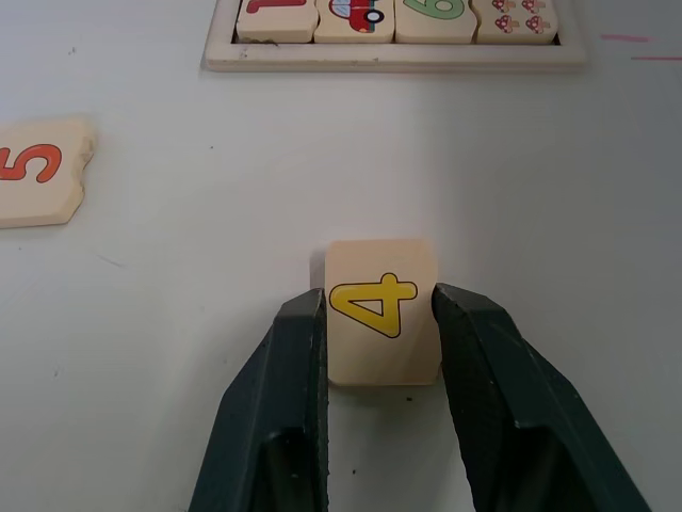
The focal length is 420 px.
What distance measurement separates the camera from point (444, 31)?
5.57 inches

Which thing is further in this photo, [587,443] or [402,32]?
[402,32]

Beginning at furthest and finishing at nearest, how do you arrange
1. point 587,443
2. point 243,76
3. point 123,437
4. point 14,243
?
point 243,76 > point 14,243 > point 123,437 > point 587,443

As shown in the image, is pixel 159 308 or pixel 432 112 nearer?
pixel 159 308

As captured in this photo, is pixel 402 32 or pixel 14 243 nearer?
pixel 14 243

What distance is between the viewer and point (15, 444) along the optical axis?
88mm

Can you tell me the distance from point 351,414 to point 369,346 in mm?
15

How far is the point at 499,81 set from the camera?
0.445ft

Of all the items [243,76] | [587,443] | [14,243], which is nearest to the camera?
[587,443]

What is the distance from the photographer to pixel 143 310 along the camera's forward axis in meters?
0.102

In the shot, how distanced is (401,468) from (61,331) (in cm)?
8.5

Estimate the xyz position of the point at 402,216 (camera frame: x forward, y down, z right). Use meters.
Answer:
(0.114, -0.011, 0.016)

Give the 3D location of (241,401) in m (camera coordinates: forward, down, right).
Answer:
(0.065, 0.023, -0.016)

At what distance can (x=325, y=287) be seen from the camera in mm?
99

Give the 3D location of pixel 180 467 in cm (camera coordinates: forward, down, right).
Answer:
(8.6, 4.4, -3.4)

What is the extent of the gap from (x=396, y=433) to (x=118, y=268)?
0.080 metres

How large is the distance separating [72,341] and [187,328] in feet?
0.089

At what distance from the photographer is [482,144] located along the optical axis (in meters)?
0.125

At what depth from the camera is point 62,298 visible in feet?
0.338

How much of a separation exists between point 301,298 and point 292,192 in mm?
35

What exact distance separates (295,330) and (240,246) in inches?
1.59

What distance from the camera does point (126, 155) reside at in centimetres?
12.3

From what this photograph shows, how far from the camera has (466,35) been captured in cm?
14.1
